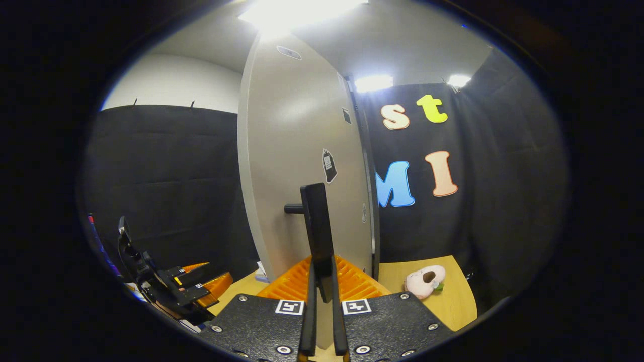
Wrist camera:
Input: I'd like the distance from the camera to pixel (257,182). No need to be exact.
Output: about 0.12 meters
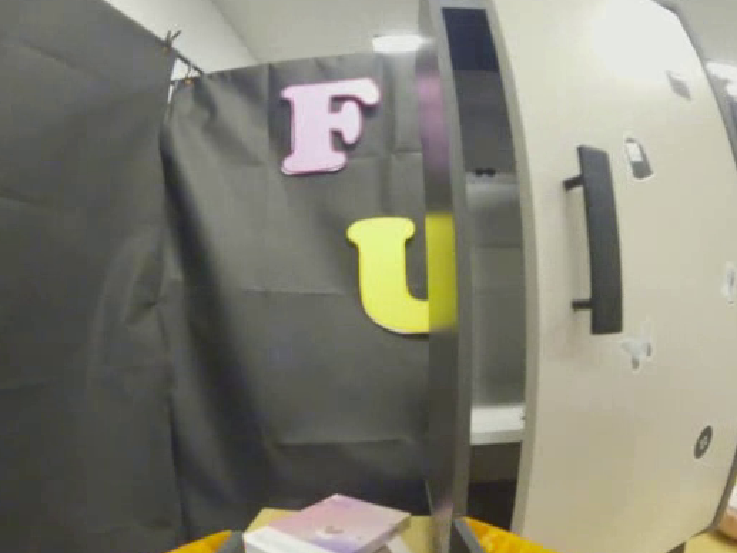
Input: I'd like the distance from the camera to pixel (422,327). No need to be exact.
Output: about 1.10 meters
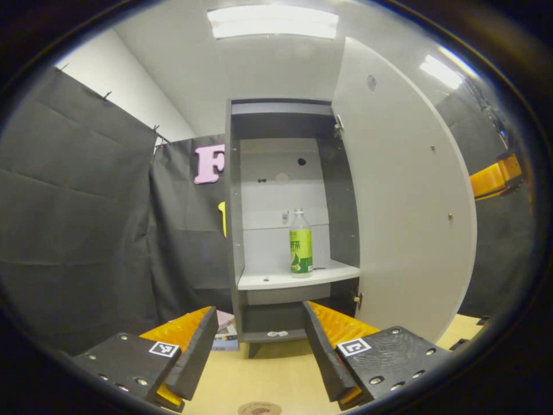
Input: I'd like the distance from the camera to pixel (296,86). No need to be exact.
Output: about 2.16 meters
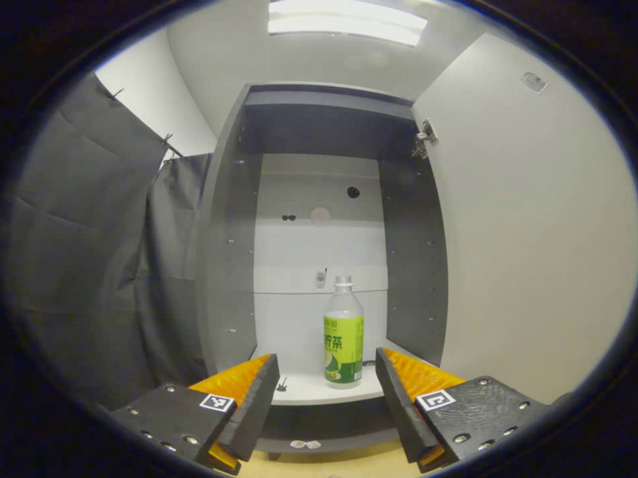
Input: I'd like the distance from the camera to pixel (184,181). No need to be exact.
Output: about 1.04 meters
